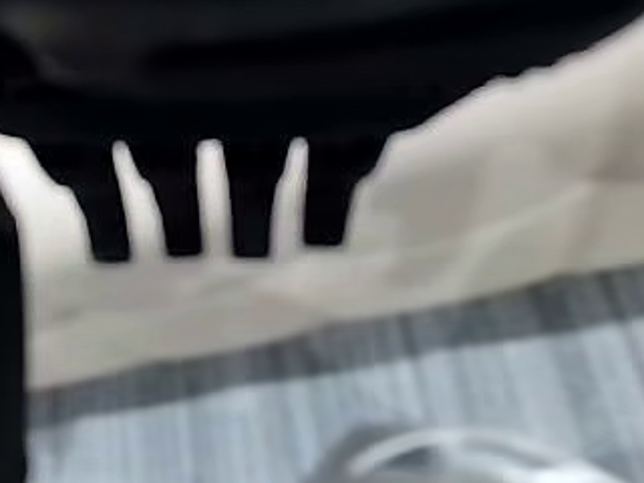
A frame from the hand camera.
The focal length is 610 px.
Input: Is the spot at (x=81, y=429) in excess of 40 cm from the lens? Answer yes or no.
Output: yes
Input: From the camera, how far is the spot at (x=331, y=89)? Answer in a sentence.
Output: The distance between the lens and the spot at (x=331, y=89) is 7.0 cm.
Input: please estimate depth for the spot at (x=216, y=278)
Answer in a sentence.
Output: Looking through the camera, the spot at (x=216, y=278) is about 42.9 cm away.
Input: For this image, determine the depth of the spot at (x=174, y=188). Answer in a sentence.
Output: The scene depth at the spot at (x=174, y=188) is 11.2 cm.
